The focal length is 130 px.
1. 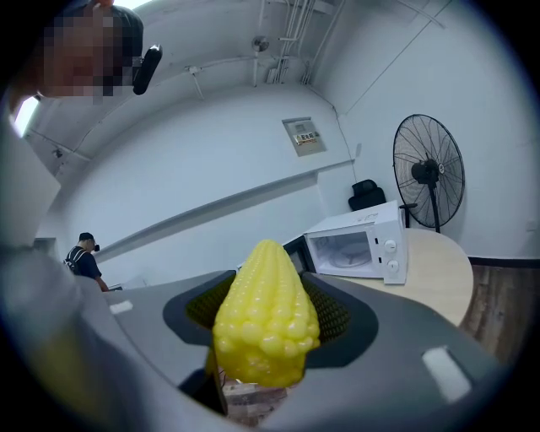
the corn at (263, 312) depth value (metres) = 0.07
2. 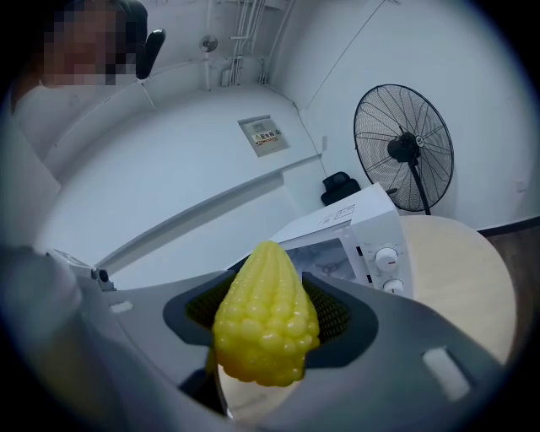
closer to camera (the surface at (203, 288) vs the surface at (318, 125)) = surface at (203, 288)
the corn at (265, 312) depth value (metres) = 0.08
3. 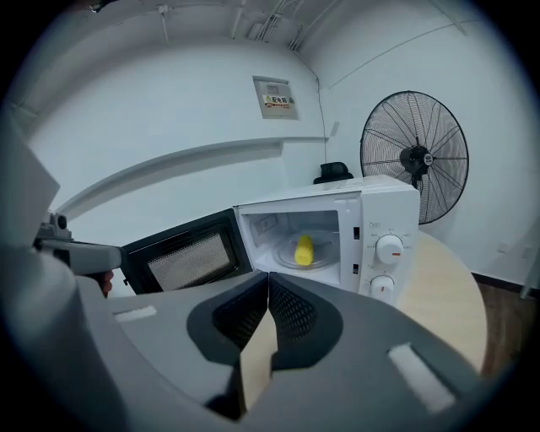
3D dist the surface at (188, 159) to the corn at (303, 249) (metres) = 1.18
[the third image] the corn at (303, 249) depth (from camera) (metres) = 0.34
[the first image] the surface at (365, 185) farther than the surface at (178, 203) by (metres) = 0.22
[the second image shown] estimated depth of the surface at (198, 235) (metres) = 1.12
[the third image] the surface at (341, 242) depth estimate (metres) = 0.22
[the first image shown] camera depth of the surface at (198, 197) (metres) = 1.21
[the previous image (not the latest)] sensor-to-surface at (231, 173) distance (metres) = 1.17
